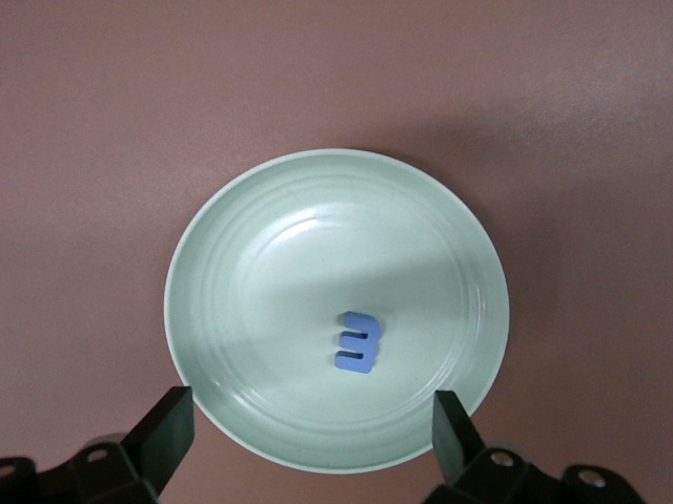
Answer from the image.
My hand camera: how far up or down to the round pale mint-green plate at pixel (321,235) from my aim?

6.7 cm up

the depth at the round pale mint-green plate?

24.9 cm

